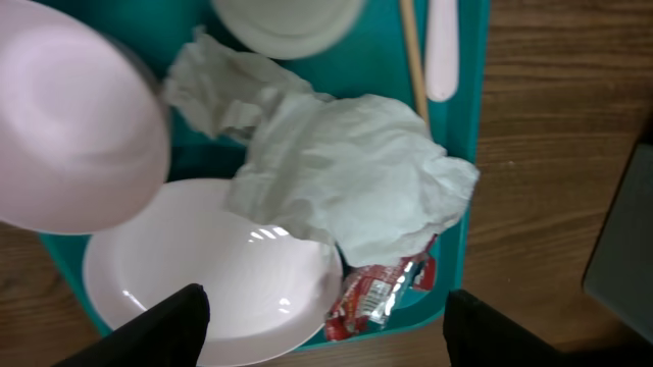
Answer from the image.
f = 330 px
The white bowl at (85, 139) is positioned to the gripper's left.
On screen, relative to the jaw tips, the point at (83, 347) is lower.
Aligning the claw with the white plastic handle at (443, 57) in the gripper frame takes 7.3 centimeters right and 5.3 centimeters up.
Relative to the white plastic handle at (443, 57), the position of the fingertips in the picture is lower.
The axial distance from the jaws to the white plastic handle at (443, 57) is 14.9 centimeters.
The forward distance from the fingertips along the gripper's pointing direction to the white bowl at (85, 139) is 12.1 centimeters.
